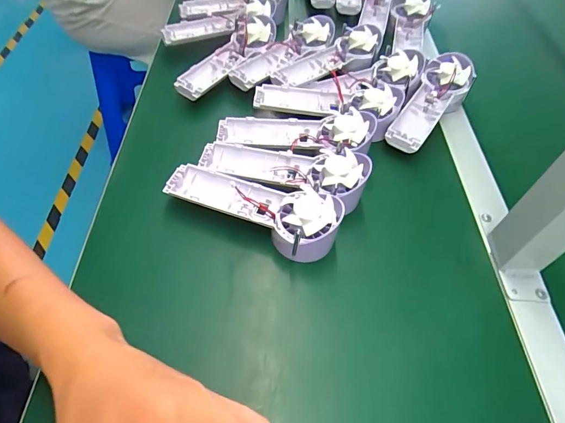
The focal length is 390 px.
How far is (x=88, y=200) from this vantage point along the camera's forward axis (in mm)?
1325

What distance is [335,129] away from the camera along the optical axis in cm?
43.5

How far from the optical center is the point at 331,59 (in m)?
0.54

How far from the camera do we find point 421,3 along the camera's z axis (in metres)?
0.62

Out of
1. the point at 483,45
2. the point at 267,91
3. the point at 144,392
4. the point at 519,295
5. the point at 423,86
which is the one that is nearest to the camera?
the point at 144,392

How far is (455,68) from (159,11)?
29.11 inches

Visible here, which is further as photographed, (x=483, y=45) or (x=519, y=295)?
(x=483, y=45)

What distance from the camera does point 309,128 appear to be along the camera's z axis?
459 millimetres

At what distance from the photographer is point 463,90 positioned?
514 millimetres

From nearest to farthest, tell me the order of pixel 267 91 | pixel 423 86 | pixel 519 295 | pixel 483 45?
pixel 519 295 → pixel 267 91 → pixel 423 86 → pixel 483 45

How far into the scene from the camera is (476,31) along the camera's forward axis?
1.01m

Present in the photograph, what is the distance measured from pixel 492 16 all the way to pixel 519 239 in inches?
34.26

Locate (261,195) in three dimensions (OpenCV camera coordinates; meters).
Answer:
(-0.022, -0.016, 0.390)

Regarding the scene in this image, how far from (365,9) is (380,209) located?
16.64 inches

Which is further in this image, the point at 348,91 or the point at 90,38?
the point at 90,38

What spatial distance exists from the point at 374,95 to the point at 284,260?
23.9 cm

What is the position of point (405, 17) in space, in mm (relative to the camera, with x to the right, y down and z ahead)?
(195, -310, 631)

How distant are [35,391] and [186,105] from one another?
34.8 centimetres

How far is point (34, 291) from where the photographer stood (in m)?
0.27

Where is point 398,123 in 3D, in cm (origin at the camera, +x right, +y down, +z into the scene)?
(14.0, -10.8, 48.2)

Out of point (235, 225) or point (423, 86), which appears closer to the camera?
point (235, 225)

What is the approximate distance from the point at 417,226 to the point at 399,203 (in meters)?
0.03

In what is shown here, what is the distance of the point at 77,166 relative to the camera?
1342 mm
